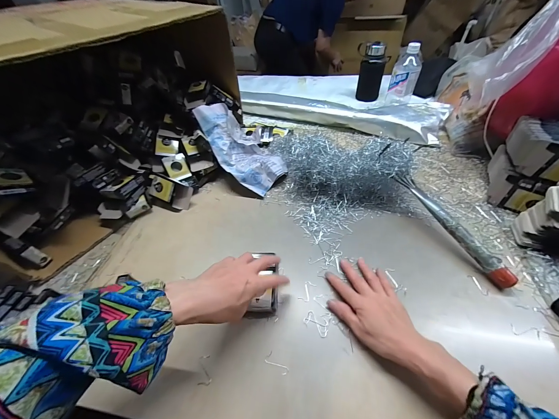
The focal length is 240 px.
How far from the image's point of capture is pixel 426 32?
1902 millimetres

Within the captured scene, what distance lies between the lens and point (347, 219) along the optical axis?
1.631ft

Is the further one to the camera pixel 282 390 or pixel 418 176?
pixel 418 176

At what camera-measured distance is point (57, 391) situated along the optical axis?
18.5 centimetres

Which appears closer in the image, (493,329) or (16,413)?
(16,413)

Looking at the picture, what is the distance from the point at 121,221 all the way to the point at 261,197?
0.308 metres

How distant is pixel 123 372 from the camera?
0.190 m

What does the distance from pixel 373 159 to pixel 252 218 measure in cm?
27.7

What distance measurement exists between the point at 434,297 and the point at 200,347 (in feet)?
1.229

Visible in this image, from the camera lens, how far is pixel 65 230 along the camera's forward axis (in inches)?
19.98

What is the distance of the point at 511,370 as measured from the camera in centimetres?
31.4

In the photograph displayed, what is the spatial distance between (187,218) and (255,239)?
16.6 cm

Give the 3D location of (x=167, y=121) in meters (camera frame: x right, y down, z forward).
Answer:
(-0.291, -0.230, 0.611)

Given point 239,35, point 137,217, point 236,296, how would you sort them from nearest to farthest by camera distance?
1. point 236,296
2. point 137,217
3. point 239,35

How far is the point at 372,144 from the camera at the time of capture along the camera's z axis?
18.58 inches

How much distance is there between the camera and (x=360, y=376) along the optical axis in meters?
0.312

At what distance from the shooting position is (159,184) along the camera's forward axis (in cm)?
54.3

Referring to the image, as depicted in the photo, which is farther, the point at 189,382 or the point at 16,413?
the point at 189,382

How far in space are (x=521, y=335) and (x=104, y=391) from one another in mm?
564

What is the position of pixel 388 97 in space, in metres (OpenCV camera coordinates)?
(0.367, -0.377, 0.793)

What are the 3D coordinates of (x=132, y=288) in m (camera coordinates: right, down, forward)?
(-0.148, 0.079, 0.237)

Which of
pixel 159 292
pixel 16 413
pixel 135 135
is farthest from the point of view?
pixel 135 135

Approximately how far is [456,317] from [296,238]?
28.4cm
